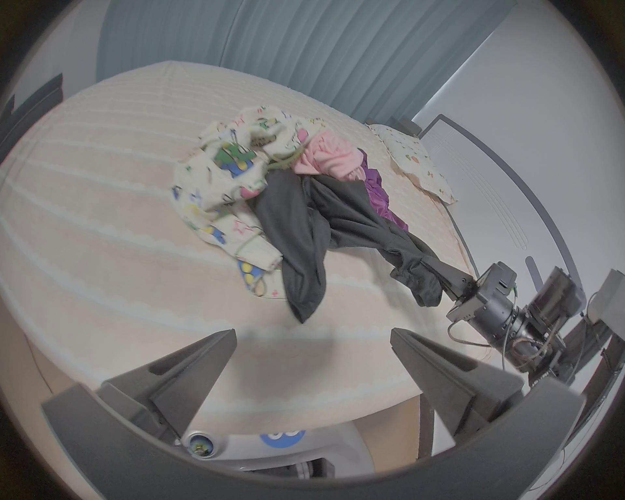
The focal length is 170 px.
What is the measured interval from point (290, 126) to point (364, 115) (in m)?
1.554

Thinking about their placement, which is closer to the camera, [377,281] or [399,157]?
[377,281]

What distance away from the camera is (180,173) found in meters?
0.157

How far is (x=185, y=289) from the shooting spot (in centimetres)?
14.8

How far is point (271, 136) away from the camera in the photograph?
209 mm

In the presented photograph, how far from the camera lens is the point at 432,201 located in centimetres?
76.3

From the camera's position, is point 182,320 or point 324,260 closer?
point 182,320

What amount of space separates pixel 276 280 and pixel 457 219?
100.4 cm

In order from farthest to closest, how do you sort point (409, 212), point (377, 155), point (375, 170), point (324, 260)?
point (377, 155) > point (409, 212) > point (375, 170) > point (324, 260)

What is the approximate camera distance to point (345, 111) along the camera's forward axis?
1.219 metres

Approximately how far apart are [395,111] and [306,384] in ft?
6.360

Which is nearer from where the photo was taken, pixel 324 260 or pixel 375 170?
pixel 324 260

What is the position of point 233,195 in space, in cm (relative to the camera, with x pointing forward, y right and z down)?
(17.2, -8.6, -6.0)

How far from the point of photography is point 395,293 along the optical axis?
28.6 cm

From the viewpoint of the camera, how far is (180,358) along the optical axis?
54 millimetres

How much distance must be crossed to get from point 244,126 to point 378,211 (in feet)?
0.897

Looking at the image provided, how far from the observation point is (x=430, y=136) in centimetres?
94.2

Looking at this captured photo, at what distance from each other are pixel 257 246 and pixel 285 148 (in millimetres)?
147

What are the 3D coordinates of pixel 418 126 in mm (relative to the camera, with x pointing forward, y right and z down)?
(1076, 904, -1037)

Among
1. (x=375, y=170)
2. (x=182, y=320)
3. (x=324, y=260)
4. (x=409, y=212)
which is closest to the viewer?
(x=182, y=320)

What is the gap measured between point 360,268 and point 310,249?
0.347 feet

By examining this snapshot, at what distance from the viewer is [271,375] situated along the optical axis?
14.5 cm

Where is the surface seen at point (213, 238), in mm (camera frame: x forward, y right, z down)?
(176, -111, -13)
